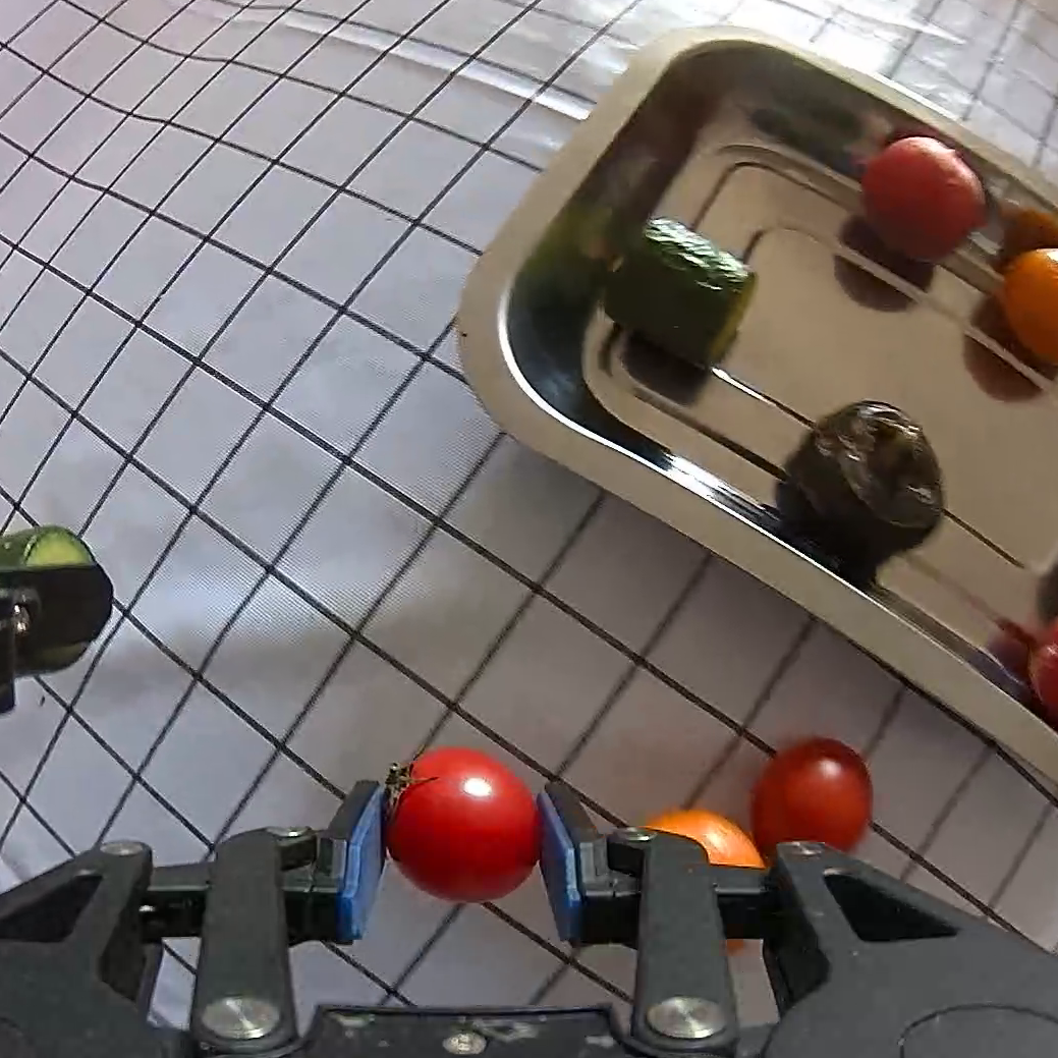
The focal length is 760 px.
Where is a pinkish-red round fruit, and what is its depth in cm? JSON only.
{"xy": [922, 197], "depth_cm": 18.2}
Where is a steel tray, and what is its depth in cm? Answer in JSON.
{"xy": [730, 131], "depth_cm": 22.0}
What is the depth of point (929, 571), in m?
0.202
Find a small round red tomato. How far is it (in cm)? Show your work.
Location: (463, 826)
Edges: (448, 900), (484, 754)
Size in pixels = sqrt((484 - 448)^2 + (900 - 754)^2) = 150 px
Real size ≈ 2.7 cm
Distance from the camera = focal length * real size / size in pixels = 760 * 2.7 / 150 = 13.7 cm
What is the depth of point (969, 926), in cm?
6.3
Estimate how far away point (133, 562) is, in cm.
23.8
